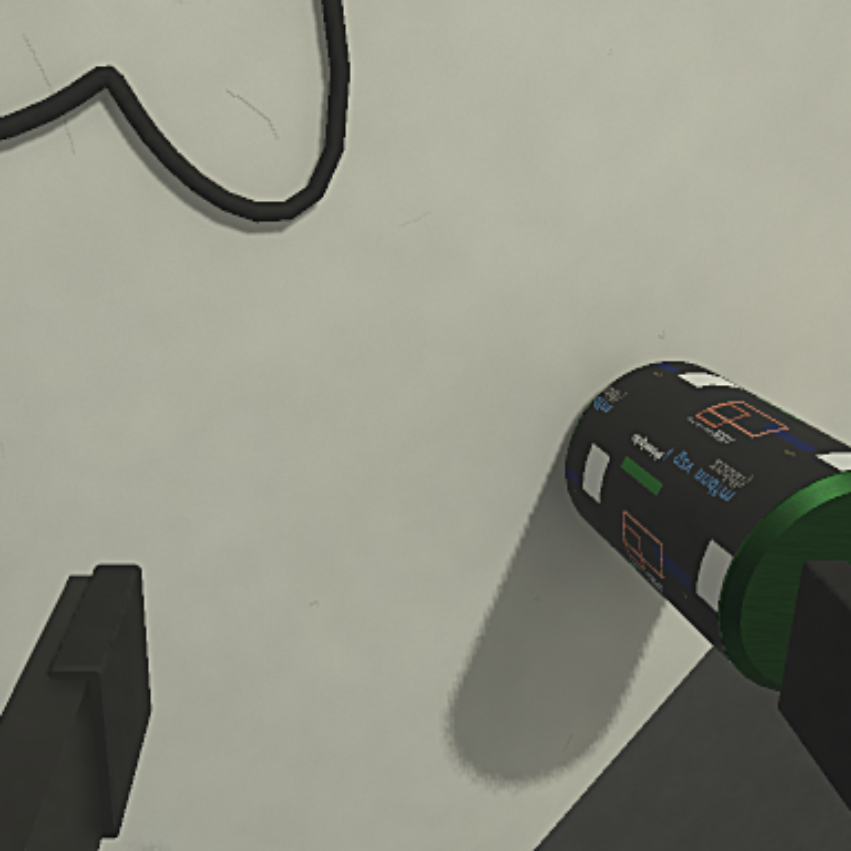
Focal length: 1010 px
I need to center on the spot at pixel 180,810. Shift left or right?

left

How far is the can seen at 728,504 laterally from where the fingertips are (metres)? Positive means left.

-0.10

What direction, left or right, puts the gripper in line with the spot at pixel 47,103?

left

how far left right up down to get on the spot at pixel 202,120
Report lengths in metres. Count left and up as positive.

(+0.06, +0.06)

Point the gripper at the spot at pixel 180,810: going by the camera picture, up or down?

down

